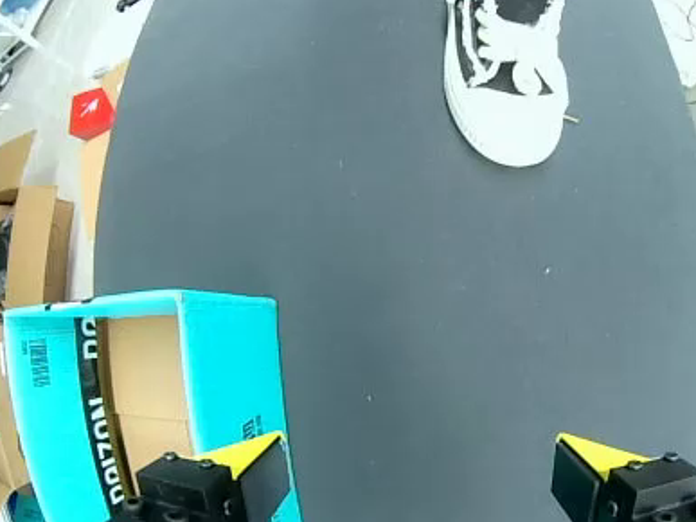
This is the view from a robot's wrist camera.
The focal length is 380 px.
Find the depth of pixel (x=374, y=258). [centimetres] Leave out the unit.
31.8
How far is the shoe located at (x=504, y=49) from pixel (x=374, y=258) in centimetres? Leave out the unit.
20.2
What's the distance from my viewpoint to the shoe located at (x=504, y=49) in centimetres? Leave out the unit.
24.6
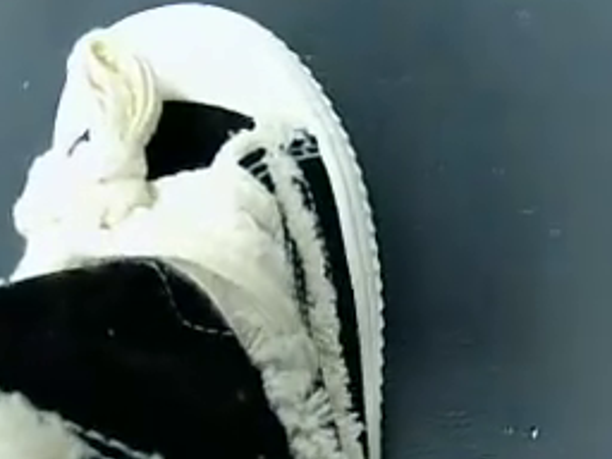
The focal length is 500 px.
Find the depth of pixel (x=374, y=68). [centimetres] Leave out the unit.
17.9
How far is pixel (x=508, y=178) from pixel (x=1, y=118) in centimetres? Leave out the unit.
21.5
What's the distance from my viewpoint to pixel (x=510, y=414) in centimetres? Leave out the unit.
15.6
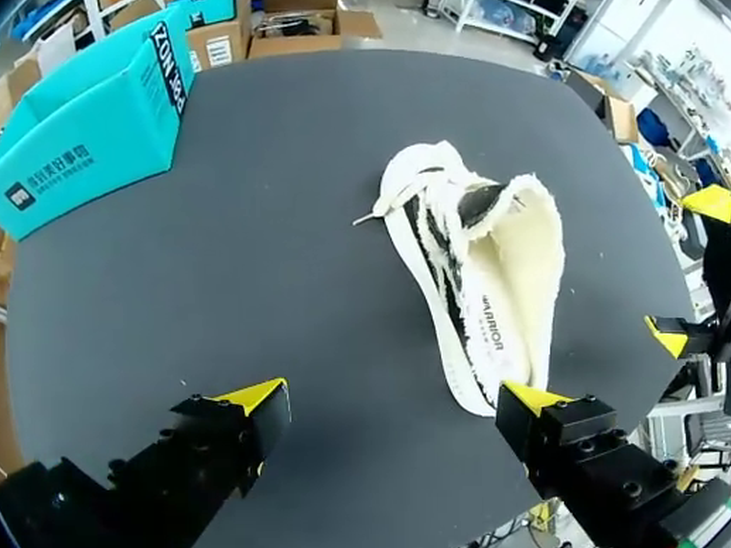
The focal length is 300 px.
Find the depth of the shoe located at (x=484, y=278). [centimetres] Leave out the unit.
25.3
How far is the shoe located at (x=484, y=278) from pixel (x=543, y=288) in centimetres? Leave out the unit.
6.5
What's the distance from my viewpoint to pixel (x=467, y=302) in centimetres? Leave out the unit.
16.9
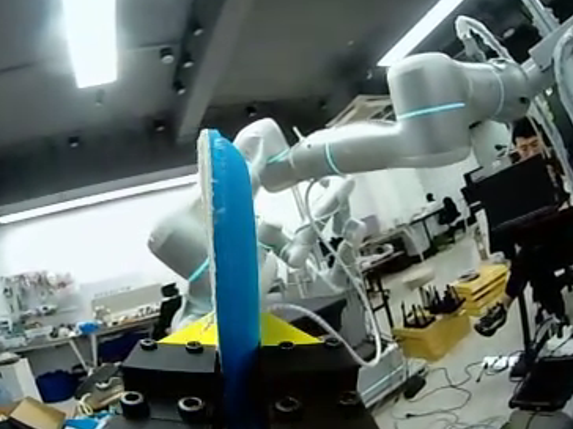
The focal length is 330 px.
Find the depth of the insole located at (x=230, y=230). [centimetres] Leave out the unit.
8.5
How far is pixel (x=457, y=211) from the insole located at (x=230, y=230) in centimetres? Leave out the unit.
718.2
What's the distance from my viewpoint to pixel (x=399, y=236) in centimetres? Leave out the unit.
599.5
